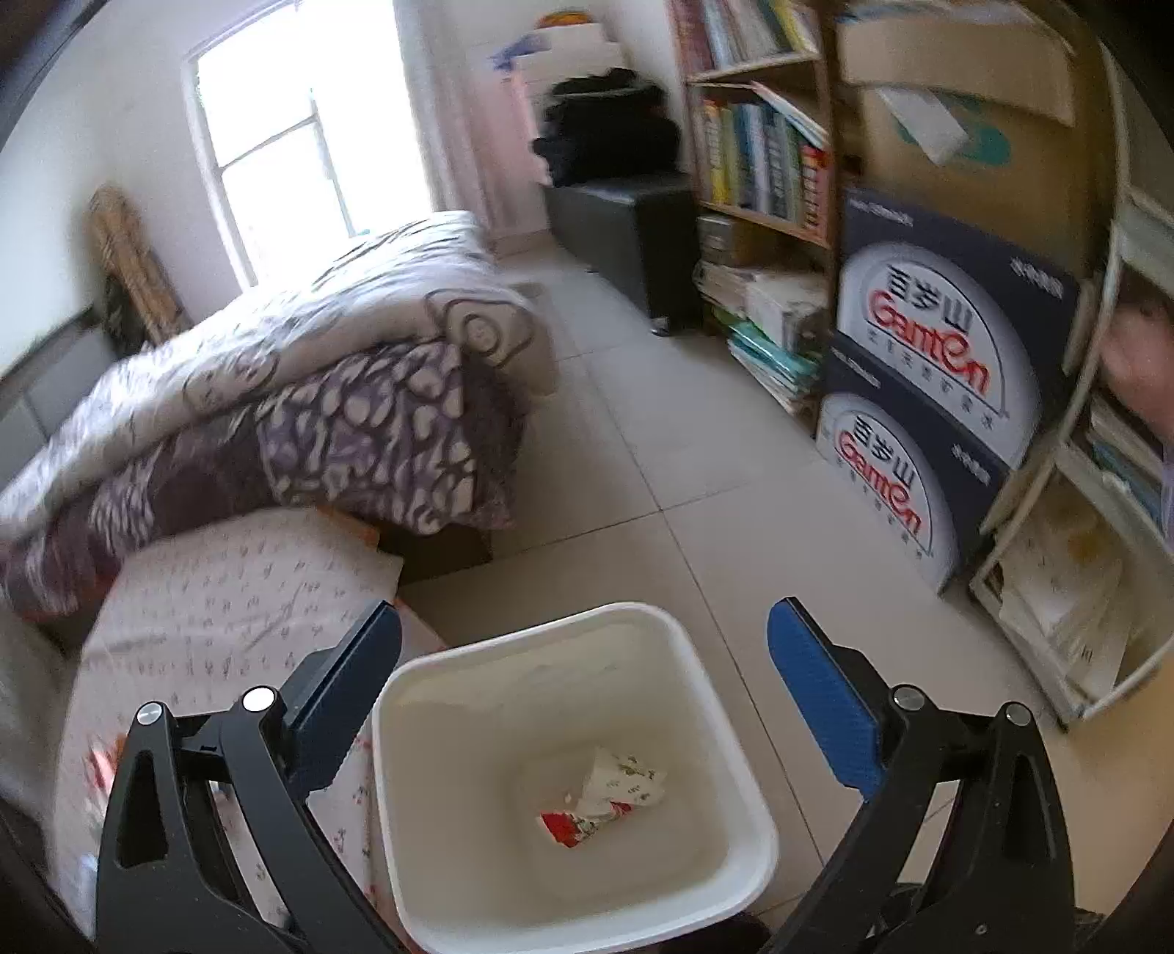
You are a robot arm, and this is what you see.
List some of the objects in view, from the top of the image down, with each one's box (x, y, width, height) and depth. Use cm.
- book: [703, 100, 26, 104], 79.9 cm
- book: [732, 104, 23, 104], 69.9 cm
- book: [745, 105, 26, 109], 58.9 cm
- book: [721, 106, 19, 100], 70.2 cm
- book: [765, 111, 24, 108], 63.1 cm
- book: [784, 122, 21, 103], 54.3 cm
- black leather bench: [545, 174, 156, 159], 92.3 cm
- bed: [0, 212, 556, 410], 46.0 cm
- blue Ganten box: [817, 333, 192, 258], 45.5 cm
- crumpled wrapper: [538, 748, 128, 100], 36.5 cm

